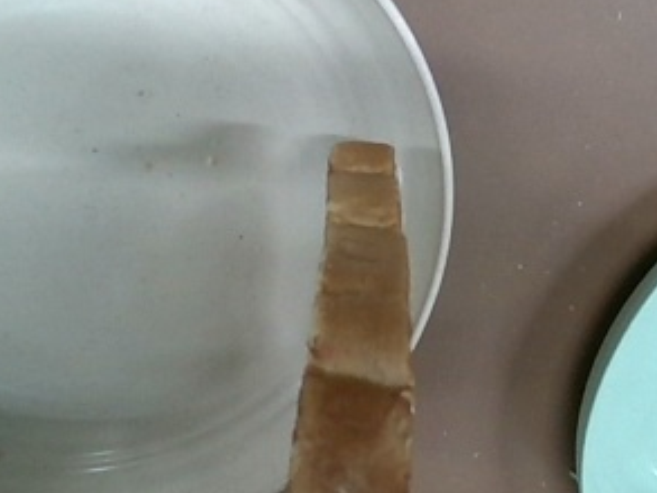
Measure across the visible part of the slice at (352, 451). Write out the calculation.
Real span ~ 1.8 cm
Opposite edges: (291, 449), (410, 454)
Span in pixels = sqrt((410 - 291)**2 + (454 - 449)**2) = 119 px
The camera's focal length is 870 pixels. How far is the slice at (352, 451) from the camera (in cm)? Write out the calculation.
Depth = focal length * real span / span in pixels = 870 * 1.8 / 119 = 13.2 cm
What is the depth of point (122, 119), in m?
0.23
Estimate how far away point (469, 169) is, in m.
0.29
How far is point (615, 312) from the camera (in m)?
0.34
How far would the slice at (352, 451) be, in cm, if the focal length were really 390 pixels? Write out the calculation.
Depth = focal length * real span / span in pixels = 390 * 1.8 / 119 = 5.9 cm
